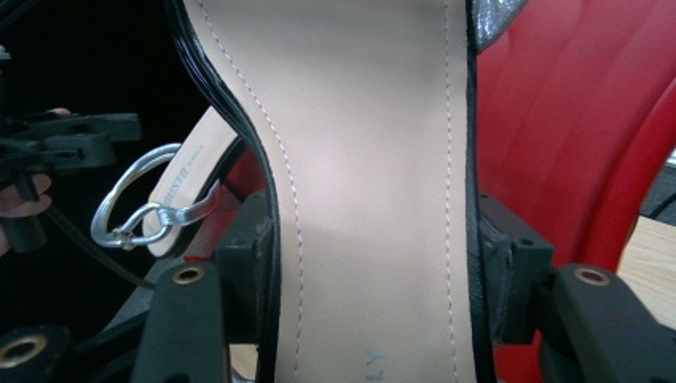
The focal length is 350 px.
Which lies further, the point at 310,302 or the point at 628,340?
the point at 310,302

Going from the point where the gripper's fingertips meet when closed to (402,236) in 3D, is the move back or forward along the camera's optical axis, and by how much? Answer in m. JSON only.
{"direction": "back", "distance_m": 0.035}

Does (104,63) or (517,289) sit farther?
(104,63)

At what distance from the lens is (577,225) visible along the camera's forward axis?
0.442ft

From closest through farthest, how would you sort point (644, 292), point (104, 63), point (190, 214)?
point (190, 214)
point (644, 292)
point (104, 63)

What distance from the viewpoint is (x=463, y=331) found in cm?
7.2

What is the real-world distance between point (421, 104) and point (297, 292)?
5.1cm

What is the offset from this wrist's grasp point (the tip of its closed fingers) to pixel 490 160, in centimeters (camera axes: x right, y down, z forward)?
(6.1, -2.3, 4.5)

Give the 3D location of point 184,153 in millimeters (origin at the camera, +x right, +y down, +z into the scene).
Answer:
(-103, -26, 234)

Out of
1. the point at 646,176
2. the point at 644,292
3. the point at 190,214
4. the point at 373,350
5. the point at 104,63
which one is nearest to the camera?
the point at 373,350

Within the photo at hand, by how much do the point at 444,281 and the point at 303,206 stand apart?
0.035 metres

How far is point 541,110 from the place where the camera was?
0.146m

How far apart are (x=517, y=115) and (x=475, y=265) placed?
10.3 cm

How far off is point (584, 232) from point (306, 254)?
0.384 ft

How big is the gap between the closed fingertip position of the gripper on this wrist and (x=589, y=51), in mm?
115

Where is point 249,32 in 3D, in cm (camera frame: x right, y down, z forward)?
(-2.0, -3.7, 7.9)

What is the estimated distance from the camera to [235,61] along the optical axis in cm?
7.9

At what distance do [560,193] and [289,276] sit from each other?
121 mm

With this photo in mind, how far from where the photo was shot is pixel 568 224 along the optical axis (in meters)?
0.137

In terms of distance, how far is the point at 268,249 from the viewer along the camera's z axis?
74 mm

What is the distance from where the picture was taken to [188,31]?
3.11 inches

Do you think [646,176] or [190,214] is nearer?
[646,176]

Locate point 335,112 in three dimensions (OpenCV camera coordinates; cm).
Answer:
(0.0, -1.9, 8.1)

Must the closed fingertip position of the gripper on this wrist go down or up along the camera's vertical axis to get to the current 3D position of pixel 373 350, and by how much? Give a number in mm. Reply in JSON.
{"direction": "down", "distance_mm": 25}

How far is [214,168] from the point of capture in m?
0.213

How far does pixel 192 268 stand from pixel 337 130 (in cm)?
4.3

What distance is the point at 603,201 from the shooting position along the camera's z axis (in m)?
0.129
